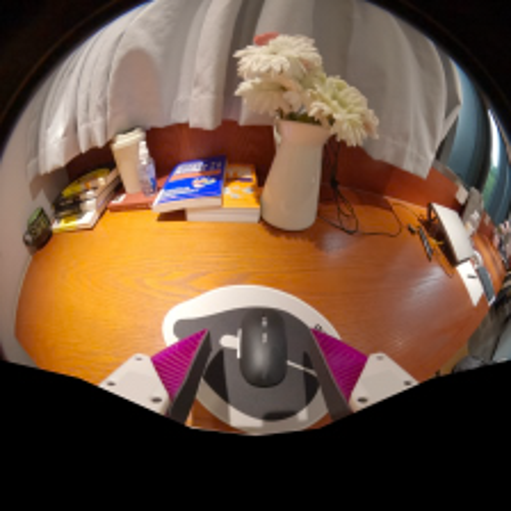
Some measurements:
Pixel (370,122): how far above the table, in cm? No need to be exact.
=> 25
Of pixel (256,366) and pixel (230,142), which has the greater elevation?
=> pixel (230,142)
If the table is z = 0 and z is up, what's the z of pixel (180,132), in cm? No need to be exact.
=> 14
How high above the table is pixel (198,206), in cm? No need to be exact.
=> 4
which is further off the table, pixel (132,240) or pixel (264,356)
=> pixel (264,356)
